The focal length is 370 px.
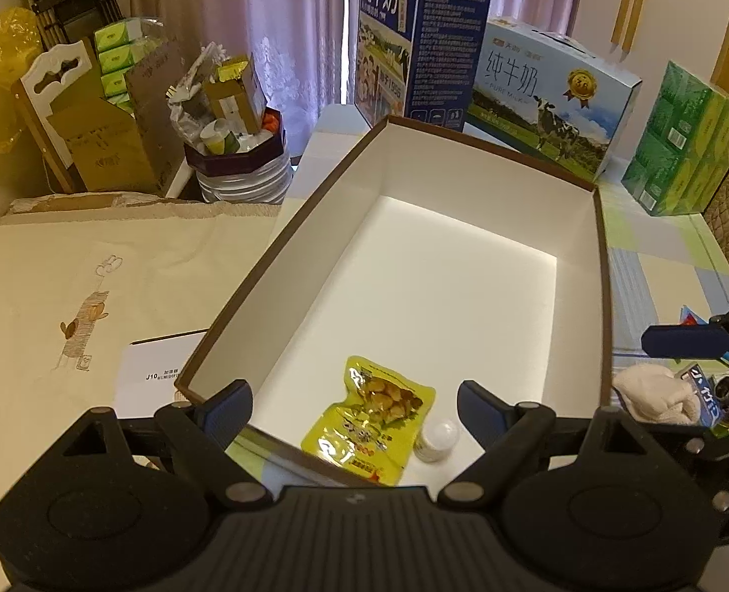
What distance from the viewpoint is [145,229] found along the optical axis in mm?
801

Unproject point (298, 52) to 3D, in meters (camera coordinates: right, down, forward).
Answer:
(-0.257, -0.968, 1.237)

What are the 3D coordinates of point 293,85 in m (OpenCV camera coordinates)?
(-0.292, -0.874, 1.356)

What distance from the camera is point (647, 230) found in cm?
47.5

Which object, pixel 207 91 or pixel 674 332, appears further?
pixel 207 91

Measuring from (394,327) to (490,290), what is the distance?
0.382 feet

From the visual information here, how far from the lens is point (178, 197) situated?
974mm

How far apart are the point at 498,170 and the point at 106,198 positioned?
1.01 metres

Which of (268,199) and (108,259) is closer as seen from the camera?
(108,259)

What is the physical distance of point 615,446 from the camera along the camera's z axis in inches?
2.89

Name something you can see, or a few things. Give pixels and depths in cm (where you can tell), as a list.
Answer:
- blue-and-white packet (700, 392)
- cow (556, 128): 48.6 cm
- cream-coloured cloth (657, 392): 27.0 cm
- yellow snack packet (370, 420): 28.1 cm
- tall dark blue carton (424, 48): 35.2 cm
- small white bottle (437, 438): 24.4 cm

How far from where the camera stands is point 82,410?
522 millimetres

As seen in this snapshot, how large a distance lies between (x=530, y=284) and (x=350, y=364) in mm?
227

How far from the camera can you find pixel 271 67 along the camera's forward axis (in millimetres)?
1286

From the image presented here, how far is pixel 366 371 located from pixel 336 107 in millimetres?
501

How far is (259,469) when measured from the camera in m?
0.27

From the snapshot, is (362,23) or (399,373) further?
(362,23)

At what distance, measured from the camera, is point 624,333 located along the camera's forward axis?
36.0 cm
